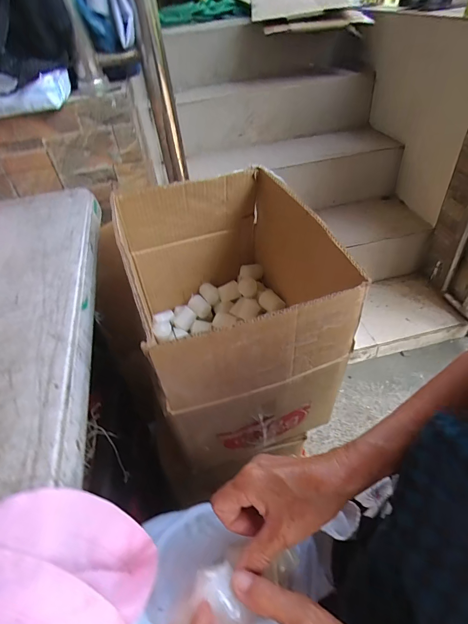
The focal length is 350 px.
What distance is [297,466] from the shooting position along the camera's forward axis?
0.280m

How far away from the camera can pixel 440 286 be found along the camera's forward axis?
1.287 m

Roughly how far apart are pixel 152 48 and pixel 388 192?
1294mm

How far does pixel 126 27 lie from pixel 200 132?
918 millimetres

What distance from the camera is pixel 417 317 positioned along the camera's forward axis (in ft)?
4.001

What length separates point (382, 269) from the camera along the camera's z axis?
134.3 cm

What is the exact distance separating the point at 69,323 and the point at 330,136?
1510mm

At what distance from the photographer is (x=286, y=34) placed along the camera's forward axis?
1434 mm

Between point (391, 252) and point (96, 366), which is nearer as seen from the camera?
point (96, 366)

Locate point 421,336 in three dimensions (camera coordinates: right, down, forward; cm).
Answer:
(63.1, 8.2, 116.8)

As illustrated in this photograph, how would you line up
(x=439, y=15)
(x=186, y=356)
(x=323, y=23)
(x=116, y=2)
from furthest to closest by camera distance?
(x=323, y=23) → (x=439, y=15) → (x=116, y=2) → (x=186, y=356)

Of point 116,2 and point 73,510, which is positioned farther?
point 116,2

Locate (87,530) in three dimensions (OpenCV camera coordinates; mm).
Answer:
(-113, 169, 268)

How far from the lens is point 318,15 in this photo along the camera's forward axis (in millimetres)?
1268

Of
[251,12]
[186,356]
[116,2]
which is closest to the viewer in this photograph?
[186,356]

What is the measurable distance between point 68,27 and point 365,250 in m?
1.054

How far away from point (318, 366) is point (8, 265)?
0.445m

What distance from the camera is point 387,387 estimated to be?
3.615 ft

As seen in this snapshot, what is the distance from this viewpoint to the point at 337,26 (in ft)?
4.531

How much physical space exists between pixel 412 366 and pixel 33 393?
1182 millimetres

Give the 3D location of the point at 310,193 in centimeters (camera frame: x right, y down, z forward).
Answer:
(34.4, -53.2, 156.2)

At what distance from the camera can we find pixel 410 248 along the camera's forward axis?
1265 mm
